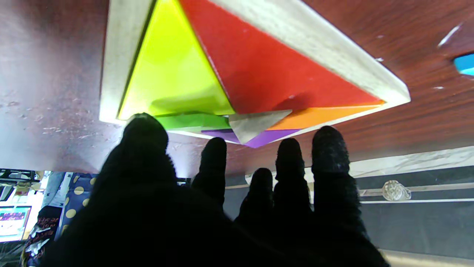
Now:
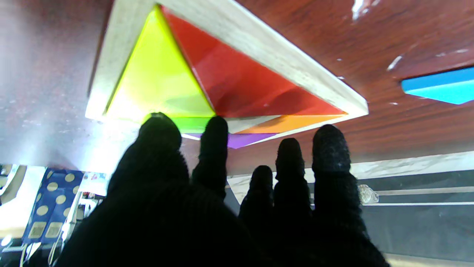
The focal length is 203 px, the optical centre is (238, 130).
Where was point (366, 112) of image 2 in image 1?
[408, 100]
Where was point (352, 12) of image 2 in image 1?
out of view
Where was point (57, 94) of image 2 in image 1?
[69, 98]
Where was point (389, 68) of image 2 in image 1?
[440, 43]
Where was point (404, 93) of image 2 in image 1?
[456, 74]
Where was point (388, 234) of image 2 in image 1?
[424, 233]
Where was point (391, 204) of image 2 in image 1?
[425, 200]
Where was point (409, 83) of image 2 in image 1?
[463, 61]
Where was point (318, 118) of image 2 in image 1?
[351, 110]
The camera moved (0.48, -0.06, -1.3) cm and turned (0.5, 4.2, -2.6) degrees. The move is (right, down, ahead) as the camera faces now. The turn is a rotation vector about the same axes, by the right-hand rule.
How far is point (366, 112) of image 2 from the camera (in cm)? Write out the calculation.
Same point in image 1: (408, 100)
Lens distortion: small
Corrected for the turn = (408, 100) rotated by (-0.5, -4.2, 2.6) degrees = (385, 110)
Disparity in x = 385 − 366 = 19 px
Pixels from centre = 385 − 238 = 147 px
Depth = (focal length × move right − pixels from centre × move ahead) / disparity = (203 × 0.48 − 147 × (-1.3)) / 19 = (97.44 − (-191.1)) / 19 = 288.54 / 19 = 15.2 cm
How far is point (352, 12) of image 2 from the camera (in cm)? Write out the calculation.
Same point in image 1: out of view, so can't triangulate
Depth ≈ 8.0 cm
